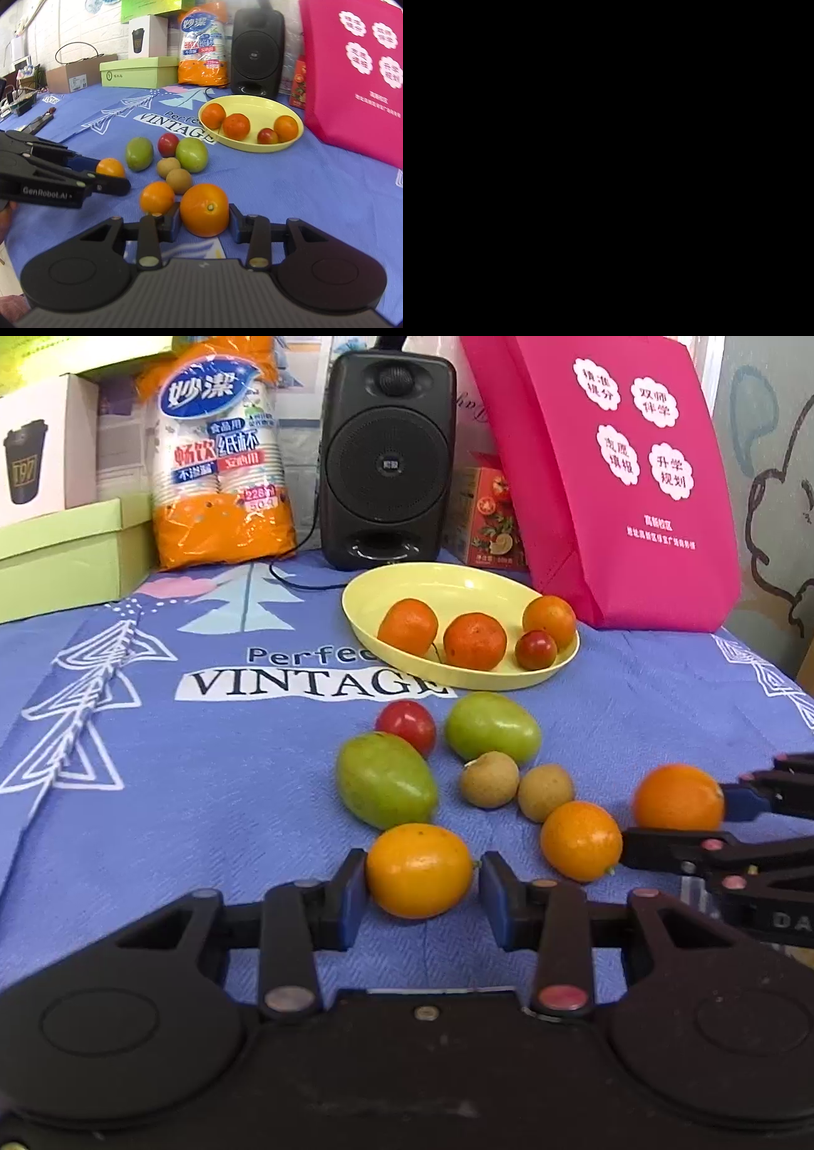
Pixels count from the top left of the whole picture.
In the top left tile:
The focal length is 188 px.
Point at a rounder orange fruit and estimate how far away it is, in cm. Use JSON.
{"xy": [204, 209], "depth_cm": 11.3}
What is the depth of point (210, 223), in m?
0.11
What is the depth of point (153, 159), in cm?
23.4
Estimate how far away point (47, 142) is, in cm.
15.3
